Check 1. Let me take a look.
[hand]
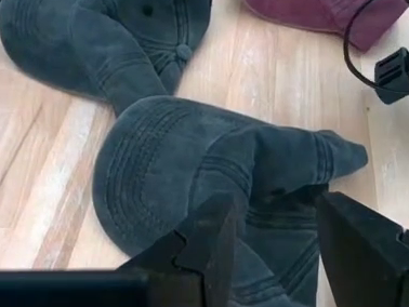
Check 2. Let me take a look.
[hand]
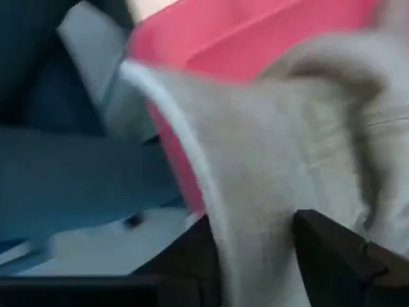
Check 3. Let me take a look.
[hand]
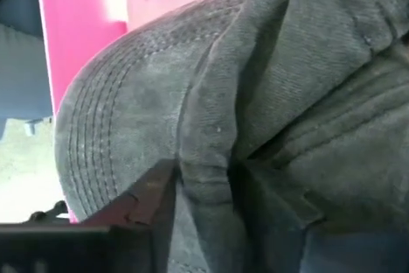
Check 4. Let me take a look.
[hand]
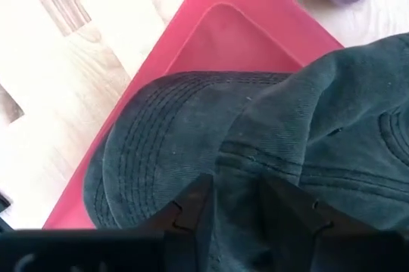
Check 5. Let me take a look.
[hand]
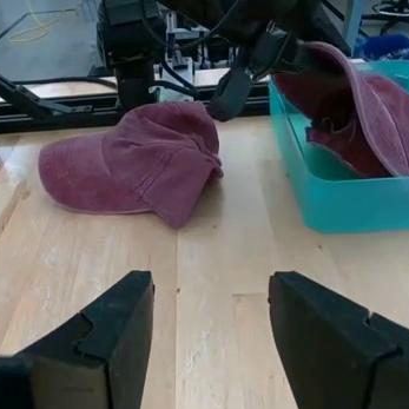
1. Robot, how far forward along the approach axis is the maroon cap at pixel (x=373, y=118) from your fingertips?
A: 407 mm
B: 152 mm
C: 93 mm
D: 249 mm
D
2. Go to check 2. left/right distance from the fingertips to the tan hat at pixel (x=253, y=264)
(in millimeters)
left 5 mm
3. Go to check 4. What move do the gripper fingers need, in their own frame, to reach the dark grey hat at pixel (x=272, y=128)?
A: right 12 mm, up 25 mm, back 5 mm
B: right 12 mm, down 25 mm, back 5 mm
A
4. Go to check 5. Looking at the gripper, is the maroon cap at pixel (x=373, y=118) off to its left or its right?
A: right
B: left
A
